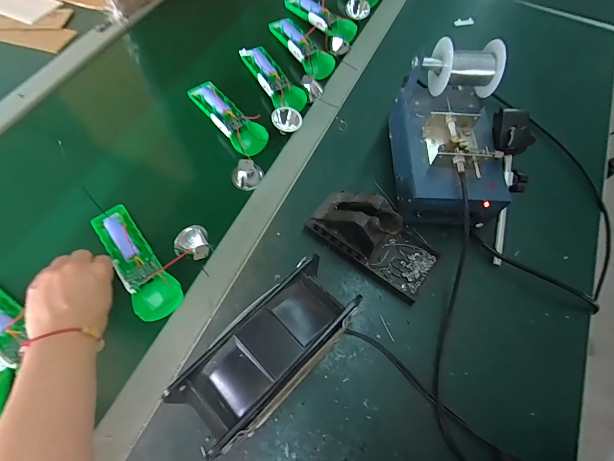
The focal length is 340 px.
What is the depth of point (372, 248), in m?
0.370
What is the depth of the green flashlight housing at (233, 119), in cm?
50.1
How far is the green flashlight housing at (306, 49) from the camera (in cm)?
55.7
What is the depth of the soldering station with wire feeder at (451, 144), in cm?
41.7
